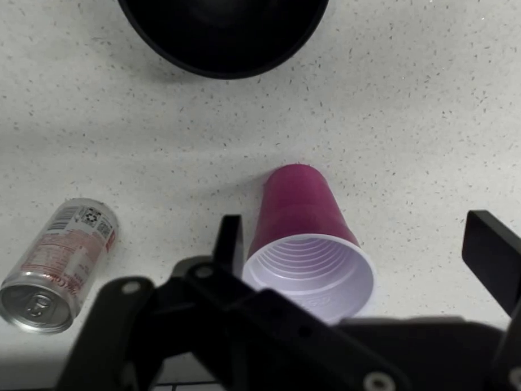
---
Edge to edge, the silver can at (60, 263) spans 53mm.
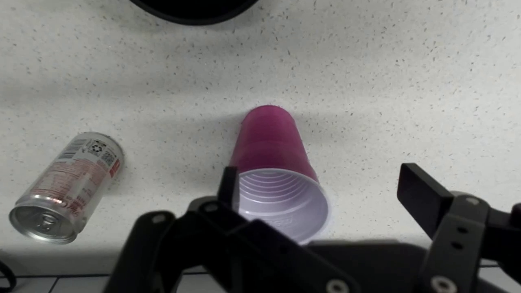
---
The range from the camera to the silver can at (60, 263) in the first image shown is 304mm.
